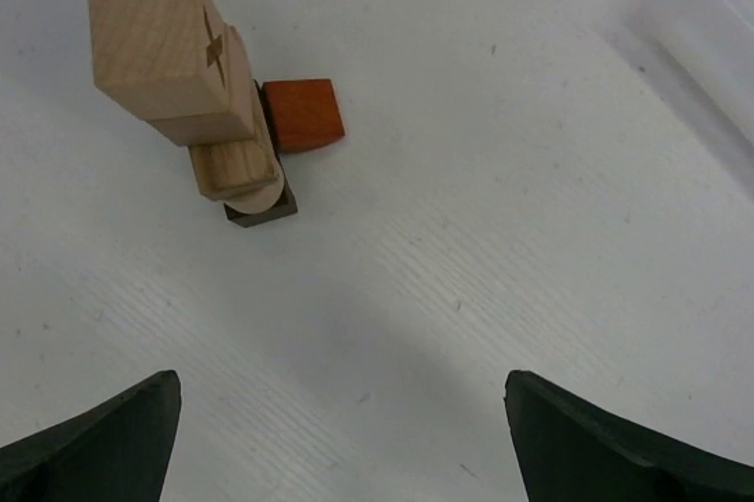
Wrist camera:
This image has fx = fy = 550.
Suppose the light tan cube at [160, 46] and the orange-brown block at [303, 114] switched positions. On which side of the orange-brown block at [303, 114] would the light tan cube at [160, 46] then be, left or right?
1. right 2. left

1.

Coming at the light tan cube at [160, 46] from the side opposite the orange-brown block at [303, 114]: is that the right or left in the camera image?
1. left 2. right

1.

Were both items moved onto the same ray from the camera without changing their distances, which would be the occluder, the light tan cube at [160, 46] or the dark block at [265, 210]?
1. the light tan cube 2. the dark block

1.

Imagine walking toward the camera from a point far beyond both objects along its line of sight. Which would you reach second, the light tan cube at [160, 46] or the orange-brown block at [303, 114]?
1. the orange-brown block 2. the light tan cube

2.

